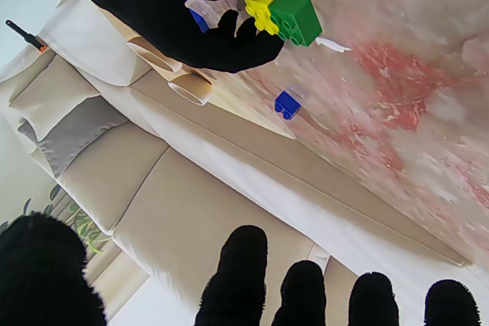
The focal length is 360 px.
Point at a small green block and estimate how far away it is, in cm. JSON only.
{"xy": [291, 8], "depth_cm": 26.9}
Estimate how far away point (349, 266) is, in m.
0.56
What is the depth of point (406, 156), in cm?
38.0
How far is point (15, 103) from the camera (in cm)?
90.8
